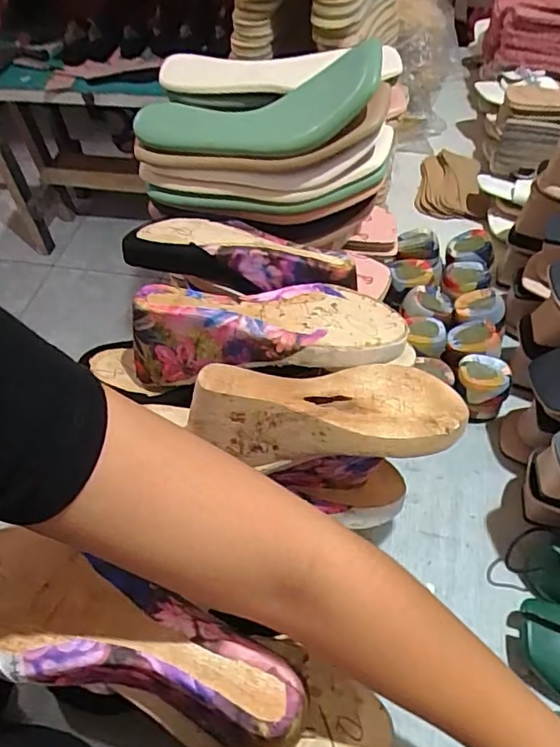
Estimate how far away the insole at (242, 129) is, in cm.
51.5
